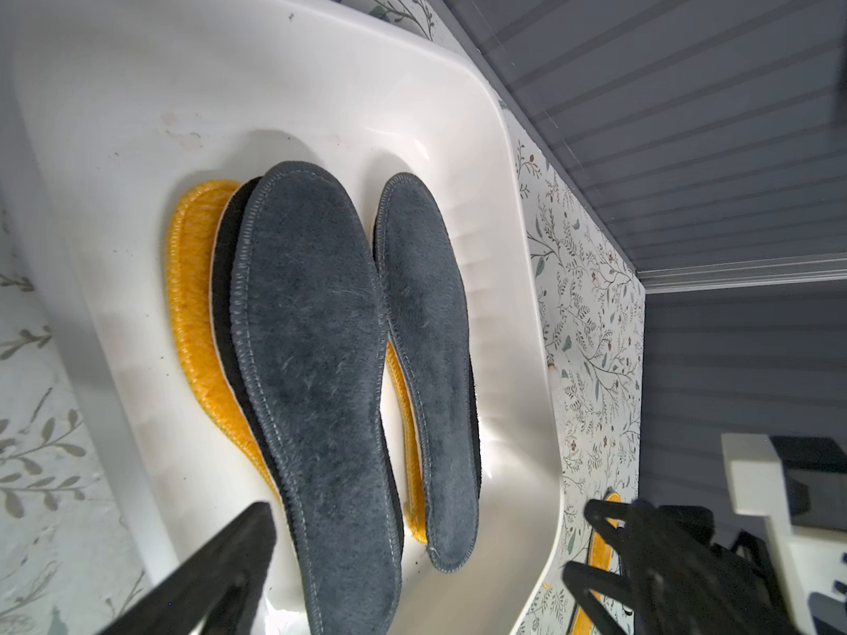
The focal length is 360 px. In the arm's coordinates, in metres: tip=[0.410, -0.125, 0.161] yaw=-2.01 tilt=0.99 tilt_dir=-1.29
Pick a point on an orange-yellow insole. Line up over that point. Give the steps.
Orange-yellow insole: at (201, 203)
Spot straight below the gripper: (273, 452)
Offset right in the picture ~ -0.030 m
Offset up in the picture ~ 0.109 m
Picture right, in the arm's axes = (cos(yaw), sin(yaw)) = (cos(-2.01), sin(-2.01)) = (-0.425, -0.905)
Picture up, in the arm's axes = (-sin(yaw), cos(yaw)) = (0.905, -0.425)
Move = offset right * picture right + offset up * picture up = -0.030 * (-0.425, -0.905) + 0.109 * (0.905, -0.425) = (0.111, -0.019) m
Goal = tip + move = (0.410, -0.125) + (0.111, -0.019) = (0.521, -0.144) m
Distance to move = sqrt(0.111**2 + (-0.019)**2) = 0.113 m
Lined up to begin with (within 0.02 m)? 0.113 >= 0.02, so no
